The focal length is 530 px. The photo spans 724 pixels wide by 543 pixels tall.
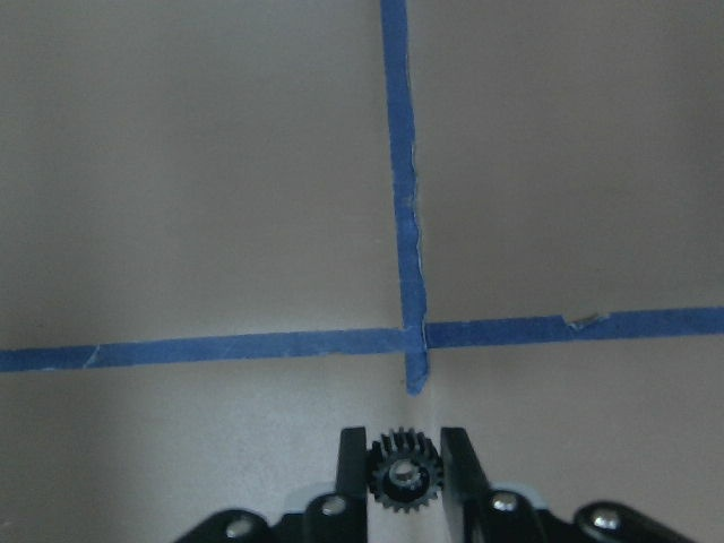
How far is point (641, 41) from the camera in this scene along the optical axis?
0.617ft

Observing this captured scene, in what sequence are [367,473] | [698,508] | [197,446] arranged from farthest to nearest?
[197,446]
[698,508]
[367,473]

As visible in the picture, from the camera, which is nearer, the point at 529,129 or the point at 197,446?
the point at 529,129

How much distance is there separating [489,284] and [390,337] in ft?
0.141

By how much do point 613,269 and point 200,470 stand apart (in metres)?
0.182

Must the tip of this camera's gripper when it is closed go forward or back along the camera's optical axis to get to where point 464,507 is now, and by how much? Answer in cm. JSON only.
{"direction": "back", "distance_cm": 3.9}

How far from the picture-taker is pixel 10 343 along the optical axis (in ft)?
0.766

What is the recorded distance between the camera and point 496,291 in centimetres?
19.9

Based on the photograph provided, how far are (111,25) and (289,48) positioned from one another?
0.079 m

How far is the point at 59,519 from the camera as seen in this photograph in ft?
0.760

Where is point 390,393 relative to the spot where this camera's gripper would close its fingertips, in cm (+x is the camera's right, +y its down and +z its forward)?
(-0.1, -1.0, 4.6)

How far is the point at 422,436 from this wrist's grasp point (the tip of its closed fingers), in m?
0.010

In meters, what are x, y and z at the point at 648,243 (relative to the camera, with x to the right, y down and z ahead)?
(0.103, -0.010, 0.190)

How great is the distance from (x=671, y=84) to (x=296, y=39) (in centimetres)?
14.0

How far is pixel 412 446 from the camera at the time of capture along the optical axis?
157 mm

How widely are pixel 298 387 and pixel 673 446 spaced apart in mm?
142

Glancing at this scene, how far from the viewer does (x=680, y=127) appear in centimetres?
18.7

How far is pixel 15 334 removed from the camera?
23.3cm

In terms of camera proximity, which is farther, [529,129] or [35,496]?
[35,496]

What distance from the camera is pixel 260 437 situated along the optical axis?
0.215 m

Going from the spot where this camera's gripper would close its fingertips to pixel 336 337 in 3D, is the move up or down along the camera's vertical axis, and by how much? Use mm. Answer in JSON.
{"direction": "up", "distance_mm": 31}

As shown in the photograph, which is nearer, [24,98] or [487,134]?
[487,134]

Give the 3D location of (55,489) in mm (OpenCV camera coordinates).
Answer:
(-136, 96, 231)

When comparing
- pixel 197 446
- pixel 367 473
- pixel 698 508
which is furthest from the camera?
pixel 197 446

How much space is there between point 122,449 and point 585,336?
195 millimetres

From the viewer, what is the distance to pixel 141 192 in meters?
0.221

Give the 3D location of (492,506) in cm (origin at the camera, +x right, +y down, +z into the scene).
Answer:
(2.7, 5.0, 11.2)
